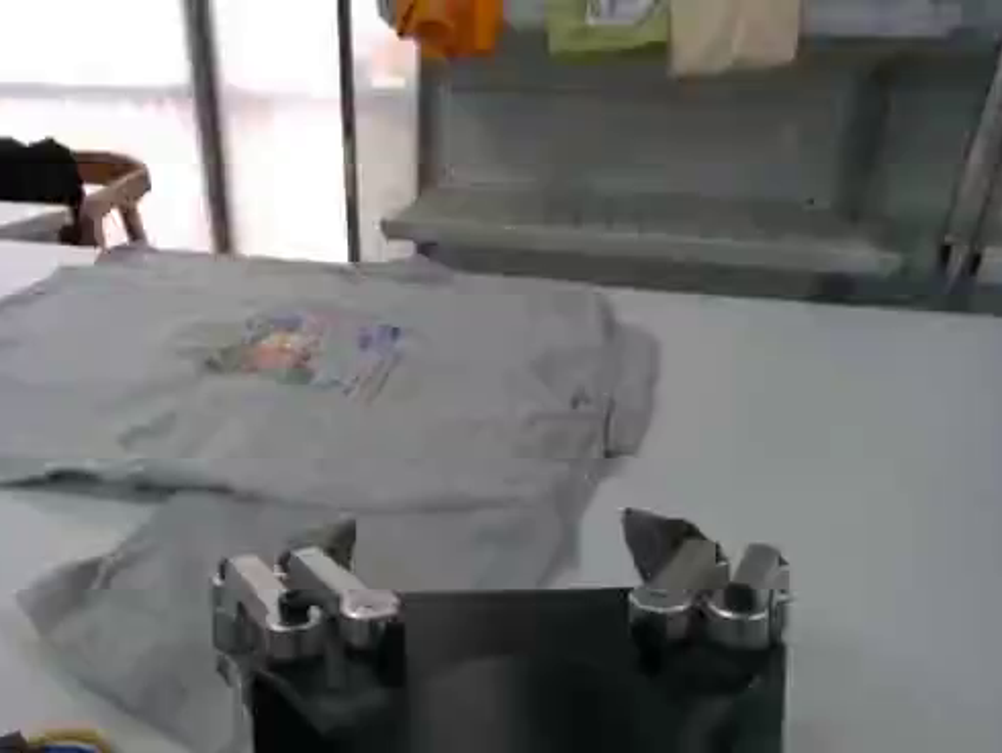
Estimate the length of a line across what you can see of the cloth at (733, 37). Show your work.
True span ≈ 19.4 cm
Endpoints: (669, 37), (798, 37)
Apparent span = 798 − 669 = 129 px
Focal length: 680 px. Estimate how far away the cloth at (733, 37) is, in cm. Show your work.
Depth = focal length × true span / apparent span = 680 × 19.4 / 129 = 102.3 cm
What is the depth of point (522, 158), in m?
1.54
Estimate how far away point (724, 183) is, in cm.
147.9
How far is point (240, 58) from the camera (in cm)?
181.4
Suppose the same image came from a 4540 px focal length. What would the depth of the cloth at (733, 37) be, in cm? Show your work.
Depth = focal length × true span / apparent span = 4540 × 19.4 / 129 = 682.8 cm
